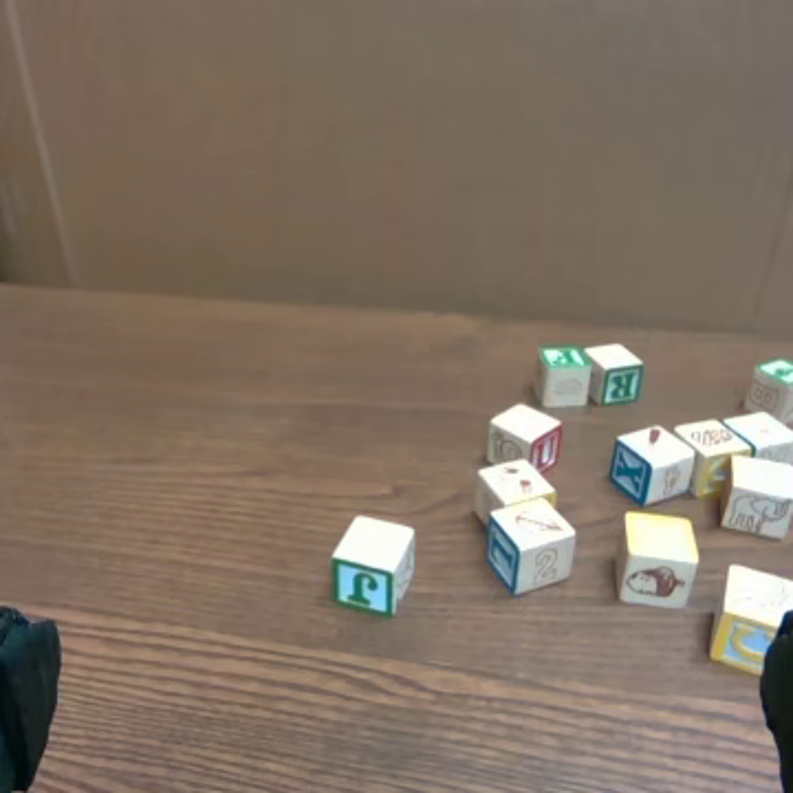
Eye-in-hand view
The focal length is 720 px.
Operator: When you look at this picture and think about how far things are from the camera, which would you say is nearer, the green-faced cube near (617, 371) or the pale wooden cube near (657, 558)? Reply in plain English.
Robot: Depth-wise, of the green-faced cube near (617, 371) and the pale wooden cube near (657, 558), the nearer is the pale wooden cube.
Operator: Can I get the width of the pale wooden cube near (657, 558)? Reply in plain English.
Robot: For the pale wooden cube near (657, 558), the width is 3.3 centimetres.
